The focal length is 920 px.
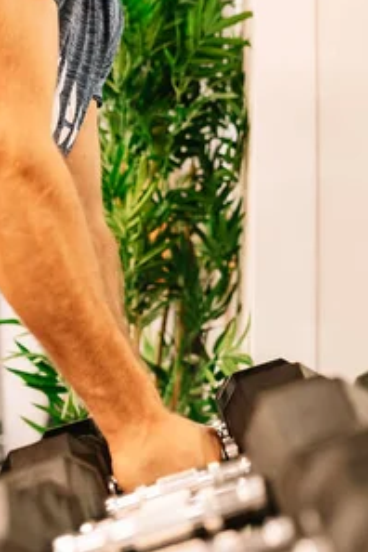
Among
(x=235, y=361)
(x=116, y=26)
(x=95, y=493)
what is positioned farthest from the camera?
(x=235, y=361)

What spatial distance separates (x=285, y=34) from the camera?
2.06 metres

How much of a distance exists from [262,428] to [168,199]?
178 cm

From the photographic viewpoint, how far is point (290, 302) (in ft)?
6.52

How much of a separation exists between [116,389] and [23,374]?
55.8 inches

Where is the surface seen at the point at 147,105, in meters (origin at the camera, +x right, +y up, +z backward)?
(-0.09, 0.41, -2.20)

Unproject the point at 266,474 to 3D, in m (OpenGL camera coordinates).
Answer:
(0.04, -0.09, -0.44)

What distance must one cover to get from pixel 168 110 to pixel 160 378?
644 millimetres

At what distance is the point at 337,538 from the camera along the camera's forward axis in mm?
300

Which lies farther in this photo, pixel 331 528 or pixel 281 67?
pixel 281 67

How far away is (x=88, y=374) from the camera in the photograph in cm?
71

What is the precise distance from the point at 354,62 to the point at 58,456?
1.65m

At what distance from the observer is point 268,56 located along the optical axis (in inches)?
81.1

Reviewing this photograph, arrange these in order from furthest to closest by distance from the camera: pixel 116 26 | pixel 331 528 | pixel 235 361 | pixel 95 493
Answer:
pixel 235 361
pixel 116 26
pixel 95 493
pixel 331 528

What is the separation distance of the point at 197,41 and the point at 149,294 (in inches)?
24.1

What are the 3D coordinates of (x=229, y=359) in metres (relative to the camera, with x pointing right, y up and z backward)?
(0.10, -0.17, -1.94)

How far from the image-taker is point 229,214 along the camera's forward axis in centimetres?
248

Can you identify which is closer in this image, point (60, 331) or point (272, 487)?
point (272, 487)

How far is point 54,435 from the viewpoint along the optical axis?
0.81 meters

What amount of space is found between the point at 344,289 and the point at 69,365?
137cm

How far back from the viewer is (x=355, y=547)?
282 mm

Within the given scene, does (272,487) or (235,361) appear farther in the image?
(235,361)

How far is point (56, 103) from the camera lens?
3.76 ft
